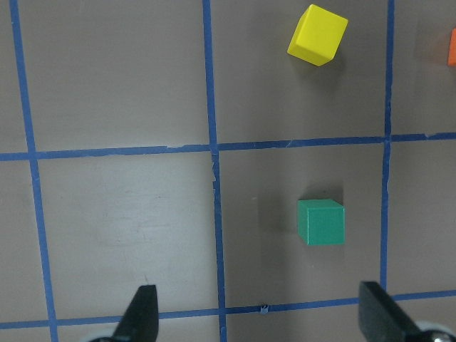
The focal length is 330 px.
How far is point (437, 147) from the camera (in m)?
0.464
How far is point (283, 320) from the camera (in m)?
0.485
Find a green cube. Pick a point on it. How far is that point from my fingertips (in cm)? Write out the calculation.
Where the fingertips would meet: at (255, 290), depth ≈ 16.0 cm
Green cube: at (320, 216), depth ≈ 41.5 cm
Forward = object depth − fingertip depth = 41.5 − 16.0 = 25.5 cm
Right of the fingertips ≈ 10.2 cm
Down from the fingertips ≈ -0.1 cm
Total distance = √(forward² + right² + down²) = √(25.5² + 10.2² + (-0.1)²) = 27.5 cm
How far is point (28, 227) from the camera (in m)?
0.444
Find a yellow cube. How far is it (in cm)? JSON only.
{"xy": [317, 37], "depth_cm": 38.7}
